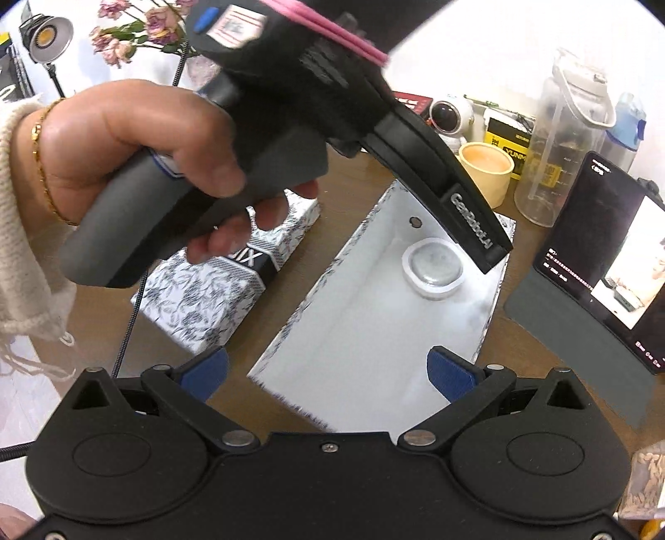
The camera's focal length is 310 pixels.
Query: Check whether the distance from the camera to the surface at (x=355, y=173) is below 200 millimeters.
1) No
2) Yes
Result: 1)
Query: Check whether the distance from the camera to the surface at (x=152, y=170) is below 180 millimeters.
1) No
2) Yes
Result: 2)
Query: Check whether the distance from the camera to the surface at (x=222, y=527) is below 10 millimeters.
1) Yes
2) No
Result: 2)
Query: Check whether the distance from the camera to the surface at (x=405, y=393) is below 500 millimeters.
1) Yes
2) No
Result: 1)
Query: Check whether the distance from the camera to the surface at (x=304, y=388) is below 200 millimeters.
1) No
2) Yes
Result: 1)
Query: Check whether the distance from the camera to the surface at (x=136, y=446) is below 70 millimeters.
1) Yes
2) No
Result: 1)
